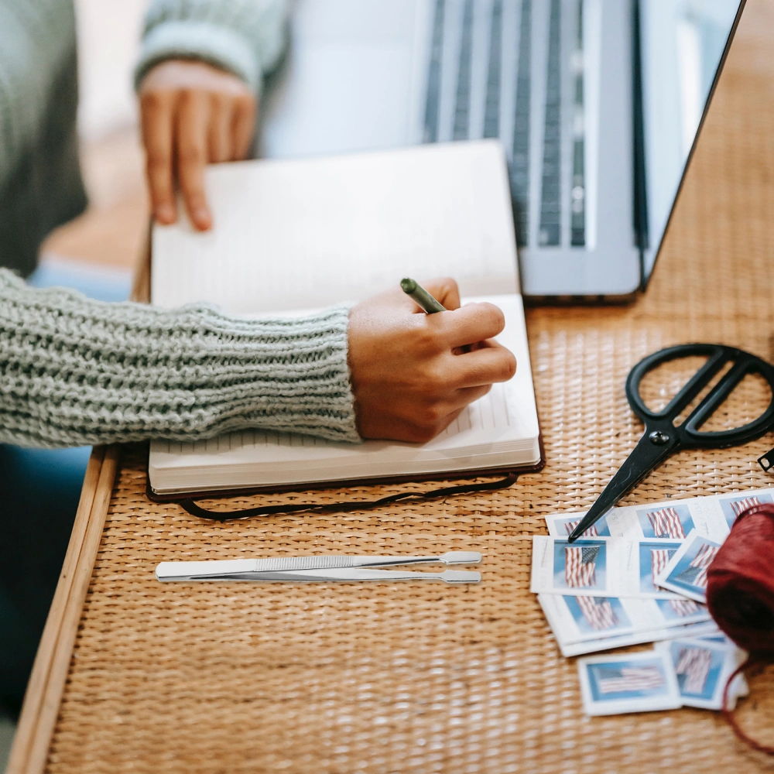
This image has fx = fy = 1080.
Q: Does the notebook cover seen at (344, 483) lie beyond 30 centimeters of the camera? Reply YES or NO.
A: YES
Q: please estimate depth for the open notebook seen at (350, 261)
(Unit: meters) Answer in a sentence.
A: In this image, the depth of the open notebook seen at (350, 261) is roughly 0.594 meters.
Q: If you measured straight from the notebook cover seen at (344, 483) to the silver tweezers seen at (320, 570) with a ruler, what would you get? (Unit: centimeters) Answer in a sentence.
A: The vector from the notebook cover seen at (344, 483) to the silver tweezers seen at (320, 570) has a length of 4.7 centimeters.
